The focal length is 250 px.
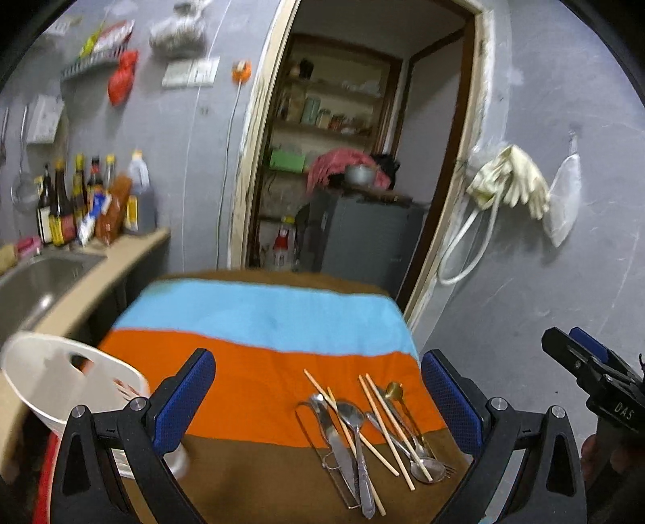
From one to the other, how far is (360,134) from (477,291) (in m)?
1.595

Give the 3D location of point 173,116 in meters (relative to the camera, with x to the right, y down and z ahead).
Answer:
(-0.426, -0.484, 0.515)

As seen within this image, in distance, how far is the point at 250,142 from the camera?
0.617 metres

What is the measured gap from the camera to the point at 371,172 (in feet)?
4.381

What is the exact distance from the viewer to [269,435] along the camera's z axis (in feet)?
0.775

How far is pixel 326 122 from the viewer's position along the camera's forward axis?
1.699 metres

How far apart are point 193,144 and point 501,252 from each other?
1027 millimetres

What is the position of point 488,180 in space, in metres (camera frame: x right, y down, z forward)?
(0.507, -0.300, 0.569)

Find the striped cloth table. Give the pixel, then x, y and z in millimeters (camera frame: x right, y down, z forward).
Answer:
(262,323), at (-91, 68, 394)

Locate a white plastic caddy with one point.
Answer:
(61,379)

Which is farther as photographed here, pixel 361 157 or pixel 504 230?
pixel 361 157

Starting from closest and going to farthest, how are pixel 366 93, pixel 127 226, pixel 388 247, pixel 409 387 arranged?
pixel 409 387 < pixel 127 226 < pixel 388 247 < pixel 366 93

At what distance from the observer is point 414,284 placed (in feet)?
3.215

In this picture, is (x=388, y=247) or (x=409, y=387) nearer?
(x=409, y=387)

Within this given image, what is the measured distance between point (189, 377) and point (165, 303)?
356 mm

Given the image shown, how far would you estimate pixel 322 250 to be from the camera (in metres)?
1.234

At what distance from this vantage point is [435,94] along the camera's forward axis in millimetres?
1055

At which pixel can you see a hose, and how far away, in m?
(495, 209), 0.605 m

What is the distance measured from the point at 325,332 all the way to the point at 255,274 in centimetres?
19.6

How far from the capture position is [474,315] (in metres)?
0.779
